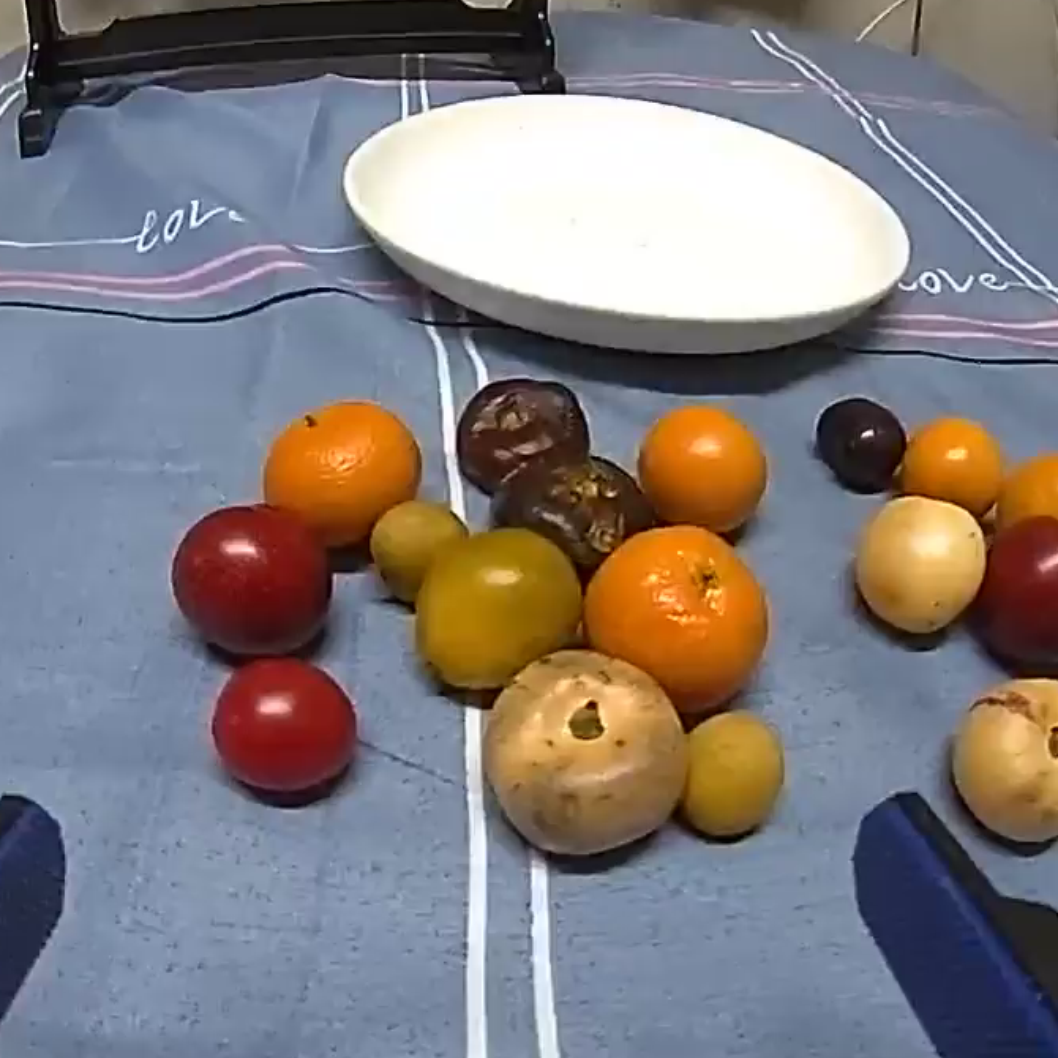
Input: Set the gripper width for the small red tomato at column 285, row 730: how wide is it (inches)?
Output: 1.3
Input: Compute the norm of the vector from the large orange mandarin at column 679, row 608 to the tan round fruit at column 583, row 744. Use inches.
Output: 1.6
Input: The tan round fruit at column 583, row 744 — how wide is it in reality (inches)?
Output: 1.7
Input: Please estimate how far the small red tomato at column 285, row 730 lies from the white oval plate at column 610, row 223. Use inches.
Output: 12.8
